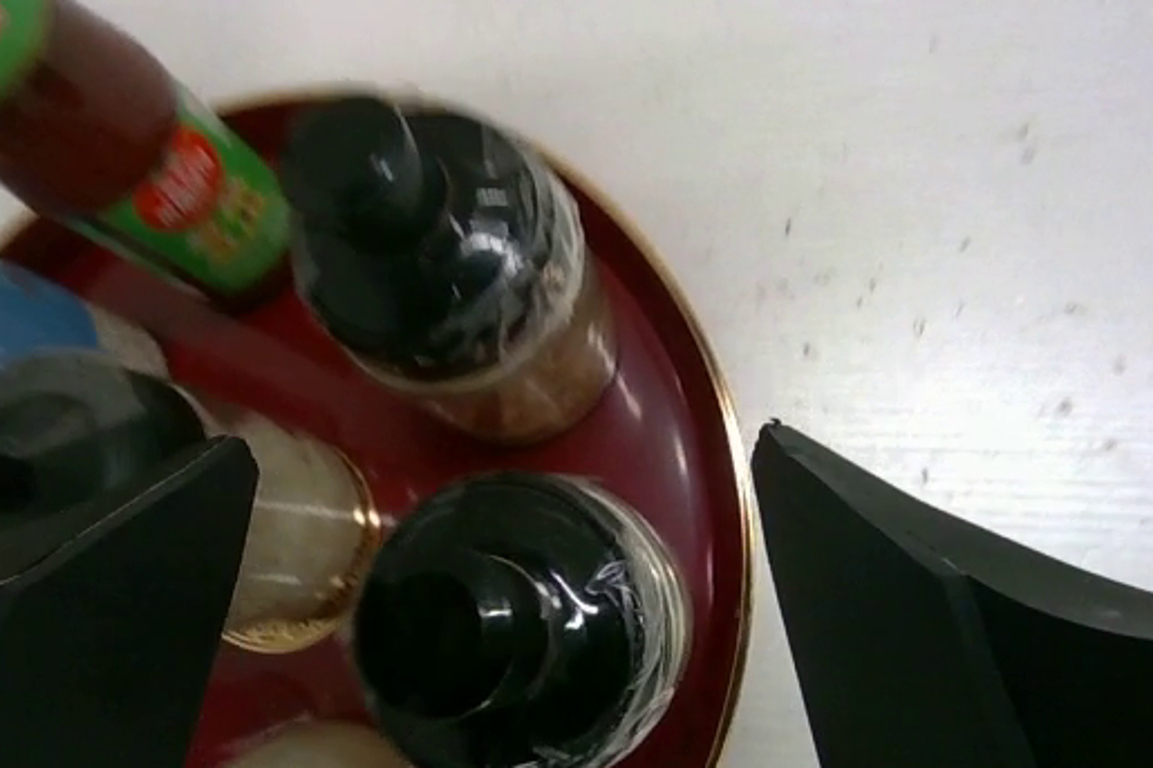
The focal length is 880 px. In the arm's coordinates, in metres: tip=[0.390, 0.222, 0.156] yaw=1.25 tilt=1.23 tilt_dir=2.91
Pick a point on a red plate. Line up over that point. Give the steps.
Red plate: at (715, 466)
Where the gripper would land: (524, 471)
Error right in the image ~ 0.032 m
Error up in the image ~ 0.018 m
Image right, in the arm's axes = (cos(yaw), sin(yaw)) = (cos(1.25), sin(1.25)) = (0.315, 0.949)
Image up, in the arm's axes = (-sin(yaw), cos(yaw)) = (-0.949, 0.315)
Move = error right * image right + error up * image up = 0.032 * (0.315, 0.949) + 0.018 * (-0.949, 0.315) = (-0.007, 0.036) m
Goal = tip + move = (0.390, 0.222) + (-0.007, 0.036) = (0.383, 0.258) m
Length of the move = sqrt((-0.007)**2 + 0.036**2) = 0.037 m
Lined up before moving (within 0.02 m)? 0.037 >= 0.02, so no
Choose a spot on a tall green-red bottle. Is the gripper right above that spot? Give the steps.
Tall green-red bottle: at (57, 86)
Where the gripper would land: (524, 471)
Error right in the image ~ -0.106 m
Error up in the image ~ 0.092 m
Image right, in the arm's axes = (cos(yaw), sin(yaw)) = (cos(1.25), sin(1.25)) = (0.315, 0.949)
Image up, in the arm's axes = (-sin(yaw), cos(yaw)) = (-0.949, 0.315)
Move = error right * image right + error up * image up = -0.106 * (0.315, 0.949) + 0.092 * (-0.949, 0.315) = (-0.121, -0.072) m
Goal = tip + move = (0.390, 0.222) + (-0.121, -0.072) = (0.269, 0.150) m
Length of the move = sqrt((-0.121)**2 + (-0.072)**2) = 0.141 m
Lined up (within 0.02 m)? 0.141 >= 0.02, so no
